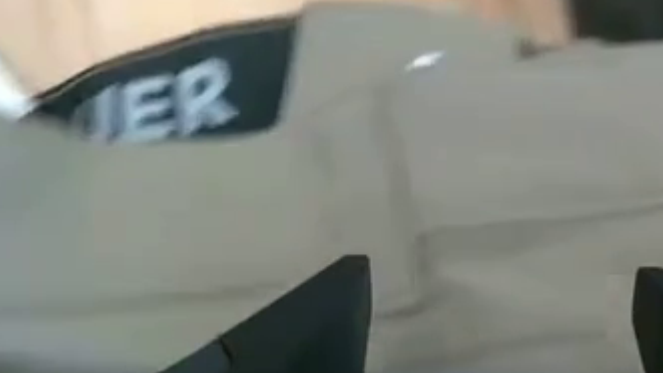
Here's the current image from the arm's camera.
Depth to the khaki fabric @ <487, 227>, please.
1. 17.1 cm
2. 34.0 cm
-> 1.
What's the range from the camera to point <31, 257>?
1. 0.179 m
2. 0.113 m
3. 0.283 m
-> 1.
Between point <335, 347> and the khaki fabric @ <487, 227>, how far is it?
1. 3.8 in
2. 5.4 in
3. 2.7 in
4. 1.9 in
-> 1.
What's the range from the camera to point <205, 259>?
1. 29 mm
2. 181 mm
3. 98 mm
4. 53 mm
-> 2.
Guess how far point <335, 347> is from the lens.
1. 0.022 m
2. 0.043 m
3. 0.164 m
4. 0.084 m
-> 4.
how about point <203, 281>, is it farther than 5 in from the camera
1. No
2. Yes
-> 2.
